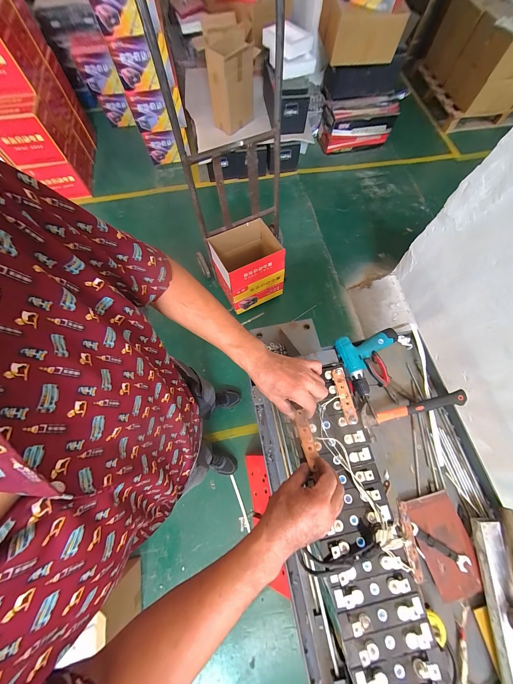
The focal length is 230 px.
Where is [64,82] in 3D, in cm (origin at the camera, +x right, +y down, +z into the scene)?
(-130.7, -176.8, 156.0)

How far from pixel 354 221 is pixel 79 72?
223.3 centimetres

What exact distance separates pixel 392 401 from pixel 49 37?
292.0 centimetres

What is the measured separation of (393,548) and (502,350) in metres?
1.017

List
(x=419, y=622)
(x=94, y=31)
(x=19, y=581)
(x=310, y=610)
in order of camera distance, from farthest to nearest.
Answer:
(x=94, y=31) → (x=310, y=610) → (x=419, y=622) → (x=19, y=581)

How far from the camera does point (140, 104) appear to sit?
55.16 inches

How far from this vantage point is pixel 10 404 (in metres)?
0.145

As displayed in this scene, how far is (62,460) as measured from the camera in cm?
17.0

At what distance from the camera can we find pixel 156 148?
1719 mm

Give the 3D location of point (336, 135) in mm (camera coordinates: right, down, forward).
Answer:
(691, -1799, 1998)

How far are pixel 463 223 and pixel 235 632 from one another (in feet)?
7.037

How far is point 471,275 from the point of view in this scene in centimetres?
101.6

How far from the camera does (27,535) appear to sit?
0.467 feet

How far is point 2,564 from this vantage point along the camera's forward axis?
0.131m

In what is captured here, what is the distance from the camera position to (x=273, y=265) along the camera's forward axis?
4.224 ft

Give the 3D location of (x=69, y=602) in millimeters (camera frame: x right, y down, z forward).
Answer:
(-144, 201, 178)

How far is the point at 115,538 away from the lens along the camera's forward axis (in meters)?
0.215

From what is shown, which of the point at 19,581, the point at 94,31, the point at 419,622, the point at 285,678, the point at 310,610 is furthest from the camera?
the point at 94,31

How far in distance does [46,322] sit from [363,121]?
2805 mm

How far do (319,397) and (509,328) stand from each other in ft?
3.354

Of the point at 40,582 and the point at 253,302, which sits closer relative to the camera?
the point at 40,582

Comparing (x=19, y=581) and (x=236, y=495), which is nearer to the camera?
(x=19, y=581)

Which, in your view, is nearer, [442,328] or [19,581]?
[19,581]
